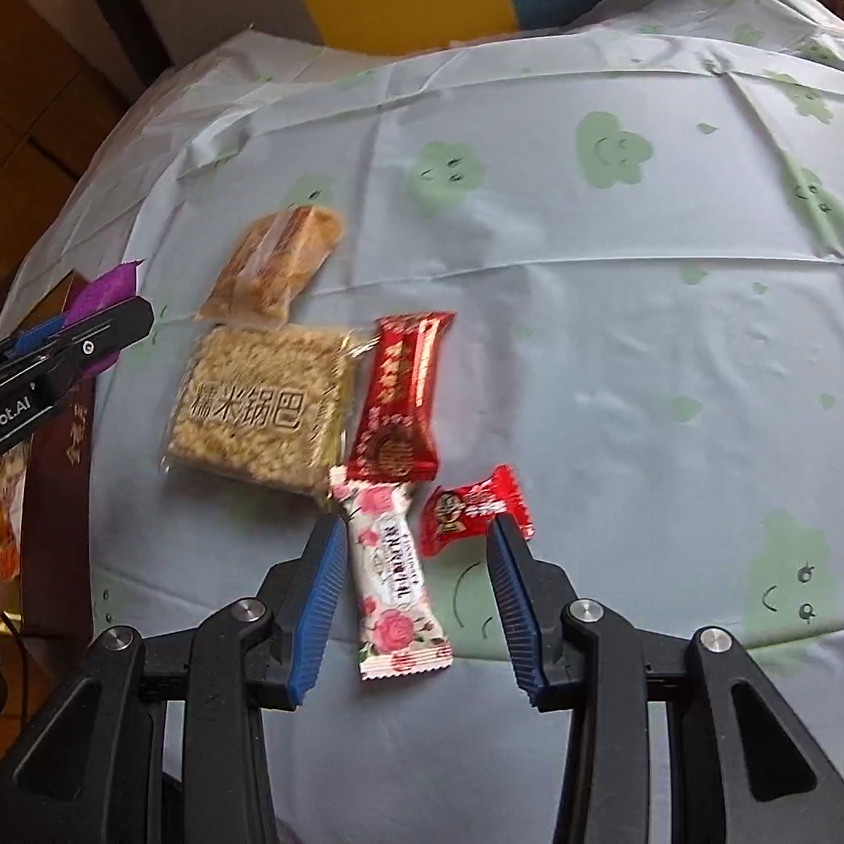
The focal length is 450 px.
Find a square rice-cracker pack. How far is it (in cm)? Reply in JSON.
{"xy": [262, 407], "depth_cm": 19.1}
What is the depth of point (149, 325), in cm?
16.5
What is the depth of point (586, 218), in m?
0.195
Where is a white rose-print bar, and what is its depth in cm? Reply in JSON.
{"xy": [397, 582], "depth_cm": 15.1}
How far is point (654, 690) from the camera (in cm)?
6.1
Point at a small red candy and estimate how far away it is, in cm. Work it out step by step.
Position in the image: (473, 509)
Edges: (422, 519), (523, 499)
Span in the image = √((523 - 422)² + (519 - 499)²) = 103 px
Physical span ≈ 3.8 cm
Distance from the camera = focal length × physical span / span in the image = 450 × 3.8 / 103 = 16.6 cm
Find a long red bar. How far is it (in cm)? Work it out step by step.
Position in the image: (400, 400)
Edges: (391, 482), (408, 314)
Span in the image = √((408 - 391)² + (482 - 314)²) = 169 px
Physical span ≈ 7.2 cm
Distance from the camera = focal length × physical span / span in the image = 450 × 7.2 / 169 = 19.2 cm
